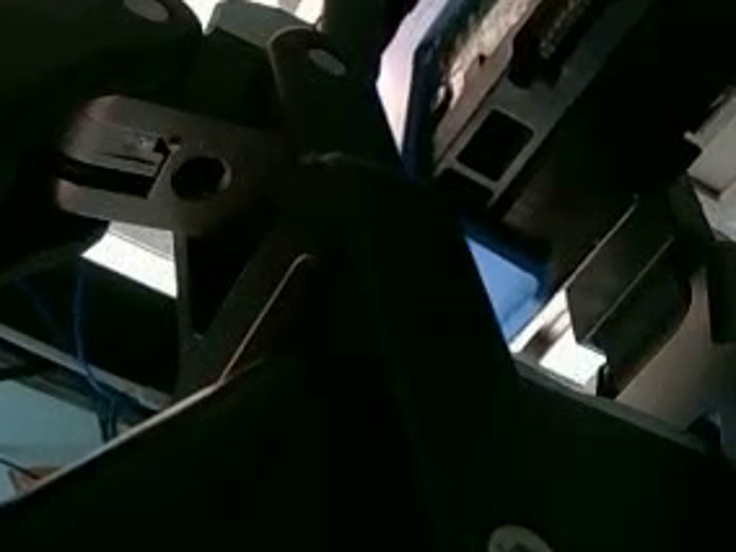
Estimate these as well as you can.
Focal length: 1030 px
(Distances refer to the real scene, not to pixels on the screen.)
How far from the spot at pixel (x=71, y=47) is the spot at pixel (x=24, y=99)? 0.009 metres
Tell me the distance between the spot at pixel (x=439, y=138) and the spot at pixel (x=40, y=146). 0.045 metres
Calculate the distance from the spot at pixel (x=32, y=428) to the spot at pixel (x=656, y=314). 1.402 metres
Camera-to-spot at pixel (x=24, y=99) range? 0.090 metres
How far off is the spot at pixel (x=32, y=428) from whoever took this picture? 1.423 metres
